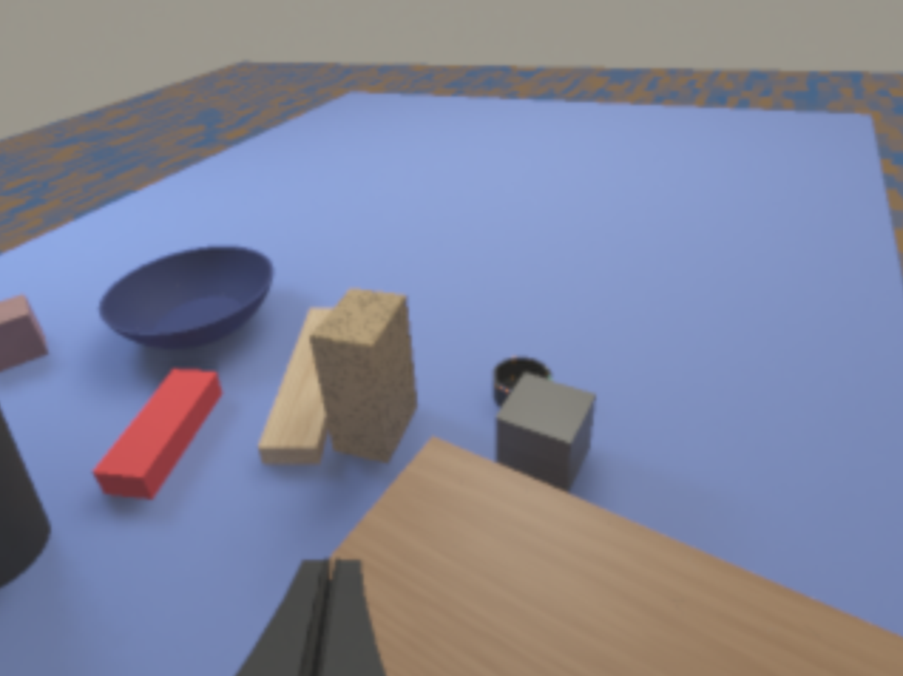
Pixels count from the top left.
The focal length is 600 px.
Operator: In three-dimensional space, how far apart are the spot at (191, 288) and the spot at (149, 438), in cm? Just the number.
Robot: 18.4
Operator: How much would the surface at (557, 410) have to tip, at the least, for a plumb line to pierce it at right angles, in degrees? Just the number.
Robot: 0
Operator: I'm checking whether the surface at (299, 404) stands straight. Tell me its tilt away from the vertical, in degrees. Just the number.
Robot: 90
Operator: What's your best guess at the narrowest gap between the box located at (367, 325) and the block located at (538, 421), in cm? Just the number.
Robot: 5.6
